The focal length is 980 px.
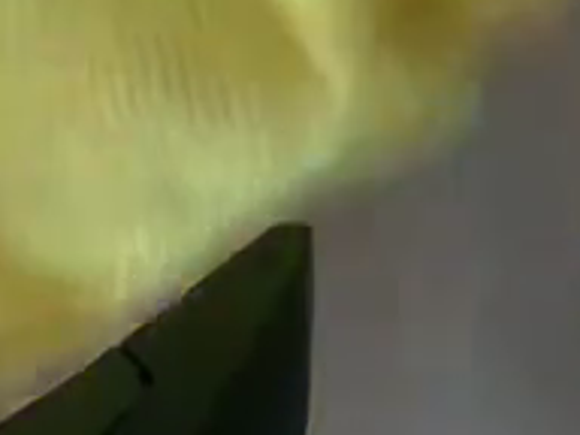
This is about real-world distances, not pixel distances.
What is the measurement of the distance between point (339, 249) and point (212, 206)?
0.02 metres

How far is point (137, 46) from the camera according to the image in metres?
0.13

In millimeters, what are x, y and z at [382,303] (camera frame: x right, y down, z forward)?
(12, 11, 132)

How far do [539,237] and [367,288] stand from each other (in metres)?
0.02

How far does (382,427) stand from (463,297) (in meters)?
0.02

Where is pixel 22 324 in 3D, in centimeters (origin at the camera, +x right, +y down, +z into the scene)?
(-3.5, 1.4, 13.7)

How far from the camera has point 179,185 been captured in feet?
0.43

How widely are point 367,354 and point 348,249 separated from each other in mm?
14

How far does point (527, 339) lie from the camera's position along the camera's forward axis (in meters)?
0.13

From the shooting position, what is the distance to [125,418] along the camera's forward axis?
0.07m

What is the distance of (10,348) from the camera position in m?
0.14

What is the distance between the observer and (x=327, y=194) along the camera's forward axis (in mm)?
132

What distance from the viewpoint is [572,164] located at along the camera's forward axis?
0.423 feet

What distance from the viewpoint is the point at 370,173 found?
13.1cm

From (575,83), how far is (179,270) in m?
0.06

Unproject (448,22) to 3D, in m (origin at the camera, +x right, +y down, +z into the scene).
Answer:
(0.021, -0.026, 0.128)

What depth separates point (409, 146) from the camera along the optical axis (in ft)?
0.43
